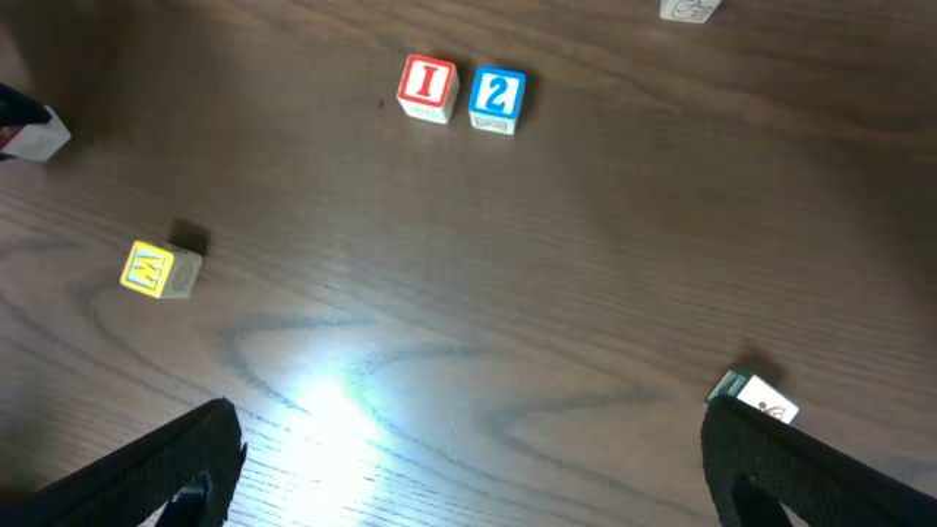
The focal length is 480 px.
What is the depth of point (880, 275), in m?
0.290
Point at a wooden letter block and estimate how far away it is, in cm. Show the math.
Position in the image: (495, 100)
Edge pixels: (472, 95), (521, 104)
Span in pixels = sqrt((521 - 472)^2 + (104 - 95)^2) = 50 px
Physical span ≈ 3.0 cm
Distance from the camera = focal length * physical span / span in pixels = 480 * 3.0 / 50 = 28.8 cm
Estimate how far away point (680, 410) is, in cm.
29.6
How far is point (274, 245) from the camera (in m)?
0.325
